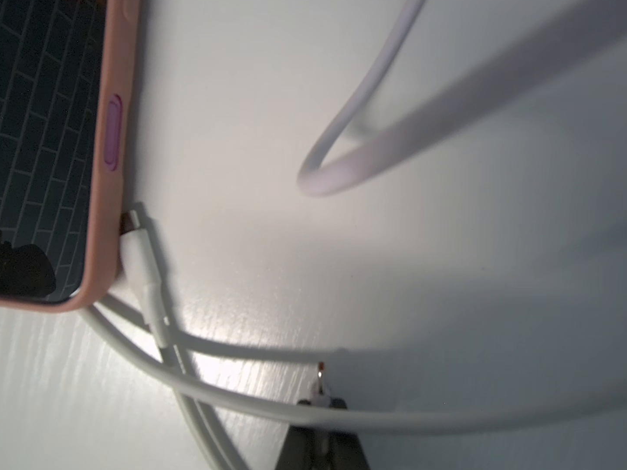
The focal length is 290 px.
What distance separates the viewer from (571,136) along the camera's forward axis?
88 millimetres

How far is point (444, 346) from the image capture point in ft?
0.305

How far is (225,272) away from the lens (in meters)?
0.098

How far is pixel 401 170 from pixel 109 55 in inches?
3.65

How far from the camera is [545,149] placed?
0.291 feet

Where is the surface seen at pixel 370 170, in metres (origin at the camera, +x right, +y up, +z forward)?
(0.018, 0.019, 0.093)

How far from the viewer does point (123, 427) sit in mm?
104

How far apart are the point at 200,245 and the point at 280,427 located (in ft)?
0.209

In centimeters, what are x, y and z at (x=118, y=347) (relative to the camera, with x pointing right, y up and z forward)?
(-6.8, -3.7, 10.1)

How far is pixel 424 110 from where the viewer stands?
9.1 cm

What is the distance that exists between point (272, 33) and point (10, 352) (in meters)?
0.141

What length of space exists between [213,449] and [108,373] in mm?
45

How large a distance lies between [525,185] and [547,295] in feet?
0.104

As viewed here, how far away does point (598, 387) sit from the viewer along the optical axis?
8.9cm

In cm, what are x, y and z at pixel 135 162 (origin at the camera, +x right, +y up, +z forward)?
(-6.0, 2.3, 9.9)

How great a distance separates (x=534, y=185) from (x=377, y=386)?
0.076m

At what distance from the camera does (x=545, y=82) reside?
0.290 ft

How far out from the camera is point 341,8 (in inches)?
3.66
